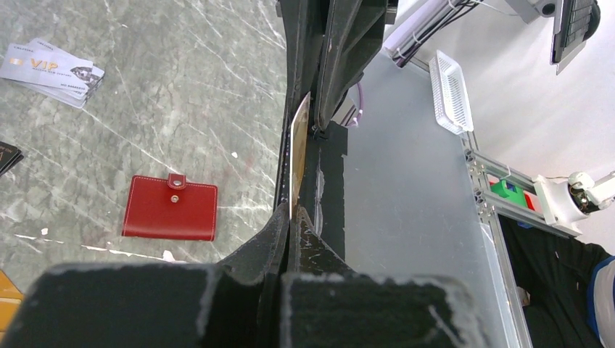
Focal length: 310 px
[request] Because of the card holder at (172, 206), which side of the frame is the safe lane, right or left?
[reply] right
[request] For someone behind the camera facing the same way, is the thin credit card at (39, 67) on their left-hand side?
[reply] yes
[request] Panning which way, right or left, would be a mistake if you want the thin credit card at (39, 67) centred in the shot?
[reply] right
